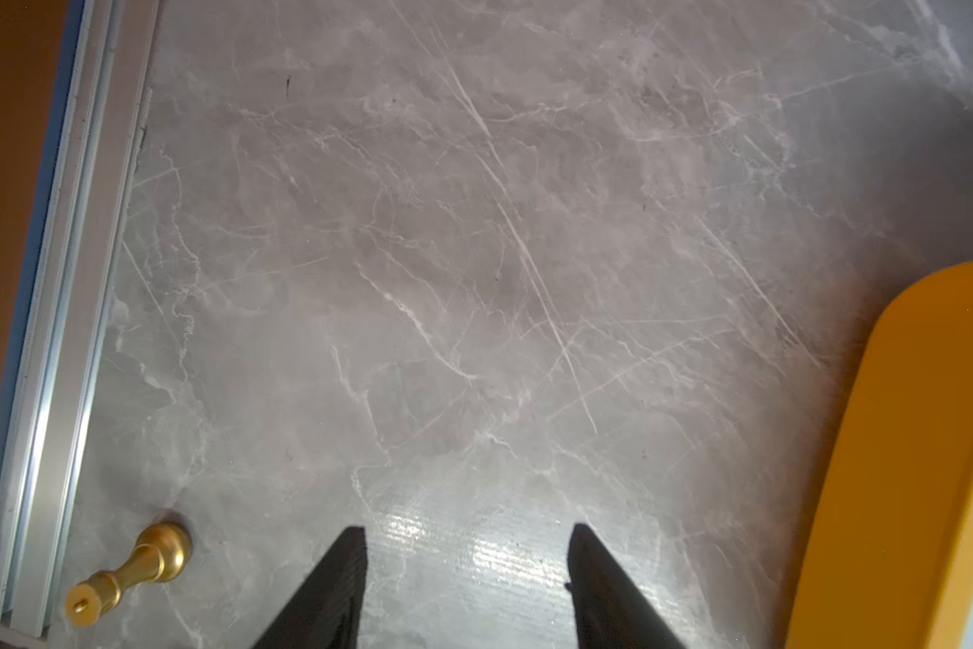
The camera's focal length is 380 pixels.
<question>Please find the distance between the yellow block at 892,593 and the gripper's fingertips. [centimetres] No need to be exact. Don't use digits.</question>
<answer>fifteen centimetres</answer>
